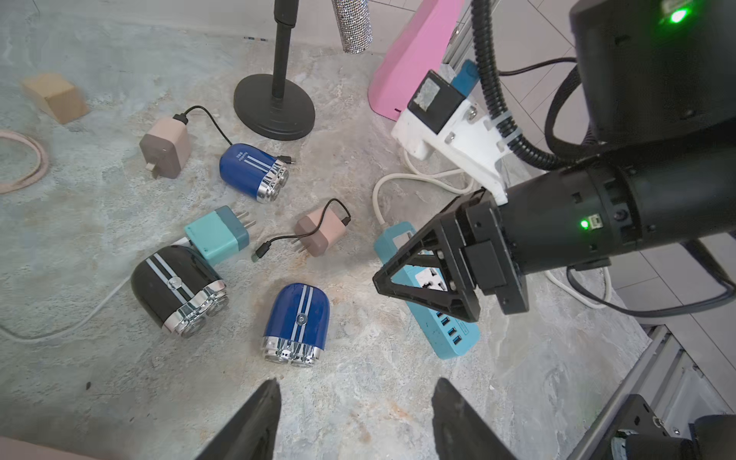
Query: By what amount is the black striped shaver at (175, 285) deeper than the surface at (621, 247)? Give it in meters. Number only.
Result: 0.068
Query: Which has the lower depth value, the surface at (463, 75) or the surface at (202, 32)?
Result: surface at (463, 75)
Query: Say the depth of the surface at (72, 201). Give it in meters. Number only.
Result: 0.232
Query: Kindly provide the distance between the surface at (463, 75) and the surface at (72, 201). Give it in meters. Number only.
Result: 0.342
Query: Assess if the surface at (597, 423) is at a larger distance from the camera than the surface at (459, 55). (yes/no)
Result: no
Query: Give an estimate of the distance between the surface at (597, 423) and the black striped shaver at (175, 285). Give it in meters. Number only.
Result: 0.520
